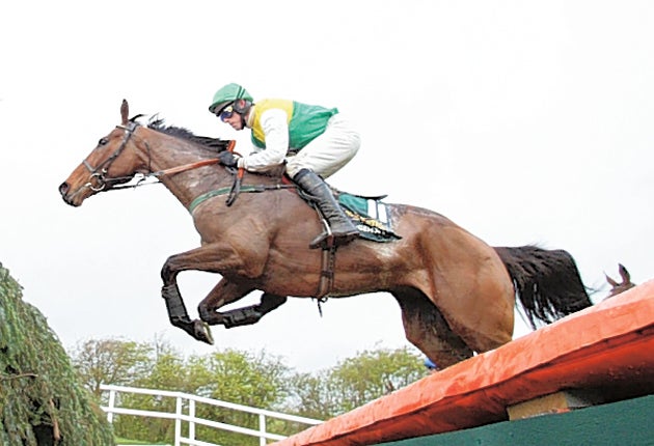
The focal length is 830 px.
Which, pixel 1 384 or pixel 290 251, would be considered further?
pixel 290 251

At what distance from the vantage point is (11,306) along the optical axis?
3.55 m

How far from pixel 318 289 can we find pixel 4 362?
1762mm

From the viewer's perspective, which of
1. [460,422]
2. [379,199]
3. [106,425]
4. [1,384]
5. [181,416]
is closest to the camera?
[460,422]

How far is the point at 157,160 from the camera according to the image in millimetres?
5031

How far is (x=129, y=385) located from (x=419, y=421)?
2020 cm

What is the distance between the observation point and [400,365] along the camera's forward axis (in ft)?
79.9

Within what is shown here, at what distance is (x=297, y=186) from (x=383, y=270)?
70 centimetres

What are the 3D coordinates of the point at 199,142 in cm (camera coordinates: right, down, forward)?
(-80, -51, 523)

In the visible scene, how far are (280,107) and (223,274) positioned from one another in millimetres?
1061

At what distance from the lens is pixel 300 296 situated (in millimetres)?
4672

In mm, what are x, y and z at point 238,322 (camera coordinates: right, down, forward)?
(-523, 584, 4871)

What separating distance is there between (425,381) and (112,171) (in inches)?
149

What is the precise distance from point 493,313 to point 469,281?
234 mm

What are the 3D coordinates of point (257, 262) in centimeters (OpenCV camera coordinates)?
(-38, 22, 452)

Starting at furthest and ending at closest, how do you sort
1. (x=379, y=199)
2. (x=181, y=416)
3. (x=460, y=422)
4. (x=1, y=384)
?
(x=181, y=416)
(x=379, y=199)
(x=1, y=384)
(x=460, y=422)

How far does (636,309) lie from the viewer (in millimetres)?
956

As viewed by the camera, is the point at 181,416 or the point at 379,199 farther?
the point at 181,416

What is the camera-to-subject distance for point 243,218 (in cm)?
461

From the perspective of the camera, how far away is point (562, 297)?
17.8 feet

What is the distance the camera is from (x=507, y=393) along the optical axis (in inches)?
50.7

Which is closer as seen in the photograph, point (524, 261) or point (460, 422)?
point (460, 422)

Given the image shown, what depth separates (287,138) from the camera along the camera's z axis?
4762mm
